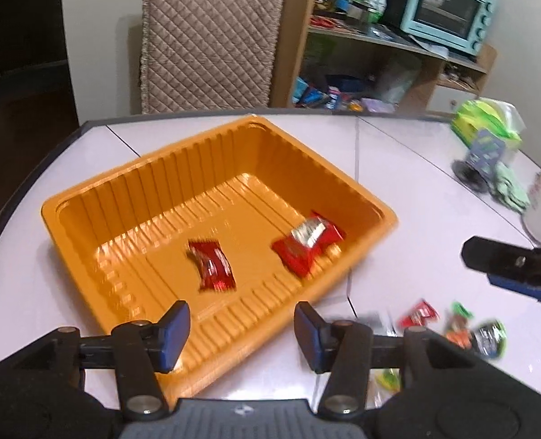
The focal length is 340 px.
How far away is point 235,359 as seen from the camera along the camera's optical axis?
0.20m

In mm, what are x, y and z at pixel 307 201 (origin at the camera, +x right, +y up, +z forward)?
(43, 20, 381)

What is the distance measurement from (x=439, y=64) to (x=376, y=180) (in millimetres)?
925

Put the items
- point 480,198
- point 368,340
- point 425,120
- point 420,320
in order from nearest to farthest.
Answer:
1. point 368,340
2. point 420,320
3. point 480,198
4. point 425,120

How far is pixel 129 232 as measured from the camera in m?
0.33

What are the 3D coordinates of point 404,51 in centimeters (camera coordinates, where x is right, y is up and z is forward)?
(56.1, 68.5, 117.4)

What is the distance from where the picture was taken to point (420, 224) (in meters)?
0.43

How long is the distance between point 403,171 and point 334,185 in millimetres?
213

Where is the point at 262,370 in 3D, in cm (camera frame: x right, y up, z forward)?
(-0.5, -12.7, 26.4)

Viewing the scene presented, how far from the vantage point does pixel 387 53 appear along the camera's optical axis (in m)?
1.29

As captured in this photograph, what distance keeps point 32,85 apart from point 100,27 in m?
1.52

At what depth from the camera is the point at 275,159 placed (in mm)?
395

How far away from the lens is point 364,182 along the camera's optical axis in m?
0.46

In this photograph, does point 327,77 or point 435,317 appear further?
point 327,77

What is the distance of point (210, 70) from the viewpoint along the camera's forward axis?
3.318 ft

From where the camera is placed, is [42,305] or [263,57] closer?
[42,305]

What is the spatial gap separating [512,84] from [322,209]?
1277 millimetres

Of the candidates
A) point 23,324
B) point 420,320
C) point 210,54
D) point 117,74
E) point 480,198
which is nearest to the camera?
point 23,324

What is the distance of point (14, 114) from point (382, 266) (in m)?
2.33

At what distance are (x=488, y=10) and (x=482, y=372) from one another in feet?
4.97

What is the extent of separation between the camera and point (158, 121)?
0.48 m

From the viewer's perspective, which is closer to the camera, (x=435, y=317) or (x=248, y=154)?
(x=435, y=317)

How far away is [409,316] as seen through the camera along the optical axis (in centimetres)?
31.0
